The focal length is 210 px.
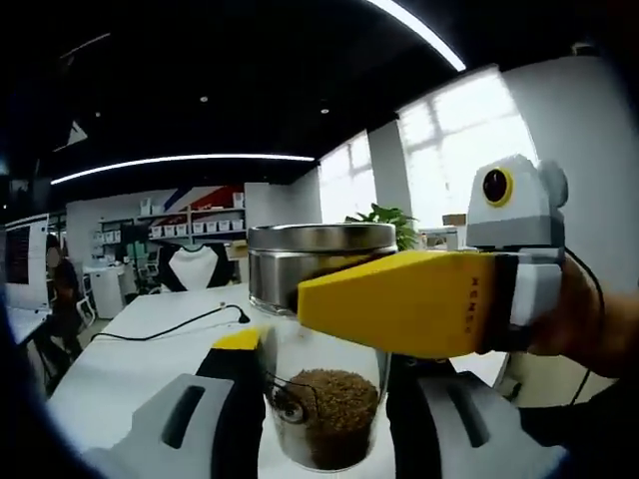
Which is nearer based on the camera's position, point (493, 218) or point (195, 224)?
point (493, 218)

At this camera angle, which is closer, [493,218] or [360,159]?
[493,218]

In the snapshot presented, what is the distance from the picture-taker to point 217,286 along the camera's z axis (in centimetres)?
106.7

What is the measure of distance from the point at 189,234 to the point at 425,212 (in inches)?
185.16

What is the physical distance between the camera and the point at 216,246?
3.817 ft

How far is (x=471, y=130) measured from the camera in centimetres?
165.3

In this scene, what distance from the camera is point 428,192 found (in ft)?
7.518

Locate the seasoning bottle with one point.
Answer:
(324, 399)

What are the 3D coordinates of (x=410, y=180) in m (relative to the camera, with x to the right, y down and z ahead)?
(1.099, -0.744, 2.488)

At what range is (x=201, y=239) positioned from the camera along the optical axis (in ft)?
13.903

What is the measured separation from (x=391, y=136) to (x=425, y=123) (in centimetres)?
57.0

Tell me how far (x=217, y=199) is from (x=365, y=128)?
3.779 m

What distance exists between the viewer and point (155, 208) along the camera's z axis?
373.3 centimetres

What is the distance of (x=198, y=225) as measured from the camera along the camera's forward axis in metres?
4.243

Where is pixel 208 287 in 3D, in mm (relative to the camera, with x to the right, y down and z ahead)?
(-667, 285, 1035)

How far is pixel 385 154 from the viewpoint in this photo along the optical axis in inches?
108.45

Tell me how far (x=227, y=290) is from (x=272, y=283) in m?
1.042

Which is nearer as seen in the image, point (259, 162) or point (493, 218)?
point (493, 218)
